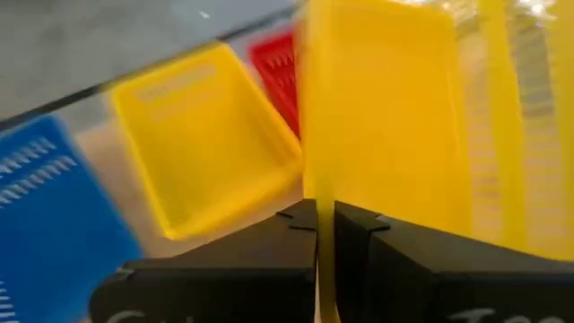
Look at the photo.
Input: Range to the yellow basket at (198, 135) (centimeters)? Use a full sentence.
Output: The yellow basket at (198, 135) lies at roughly 28.7 centimeters from the camera.
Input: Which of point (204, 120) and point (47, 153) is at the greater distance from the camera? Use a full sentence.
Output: Of the pair point (204, 120) and point (47, 153), the one farther out is point (204, 120).
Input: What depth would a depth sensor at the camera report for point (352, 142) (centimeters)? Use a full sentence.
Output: Point (352, 142) is at a depth of 15.2 centimeters.
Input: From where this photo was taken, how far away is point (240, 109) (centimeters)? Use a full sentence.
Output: Point (240, 109) appears at a camera distance of 28.9 centimeters.
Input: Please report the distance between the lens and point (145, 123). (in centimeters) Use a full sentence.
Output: Seen from the camera, point (145, 123) lies at a depth of 27.3 centimeters.
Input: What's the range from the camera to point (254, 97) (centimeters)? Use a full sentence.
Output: Point (254, 97) has a depth from the camera of 25.8 centimeters.
